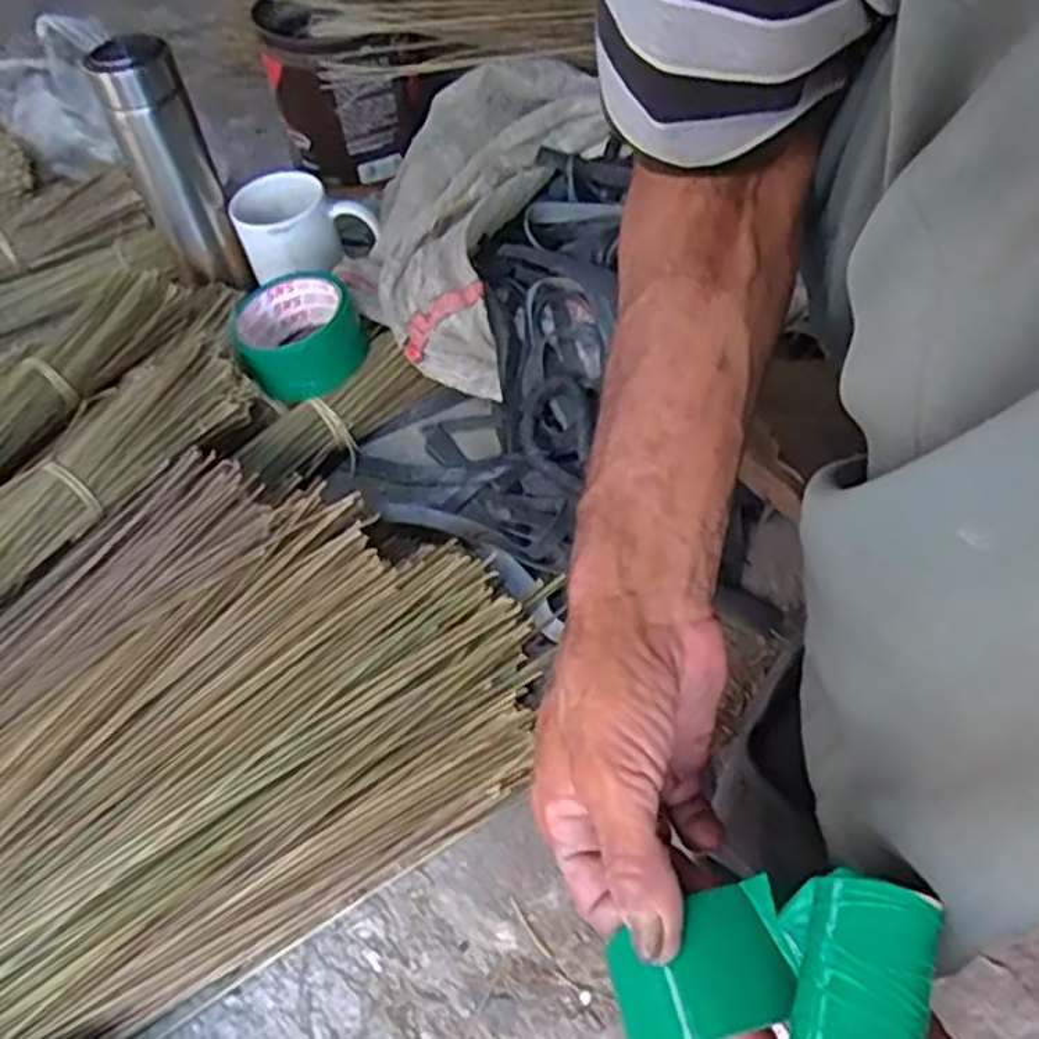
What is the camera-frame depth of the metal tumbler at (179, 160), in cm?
69.0
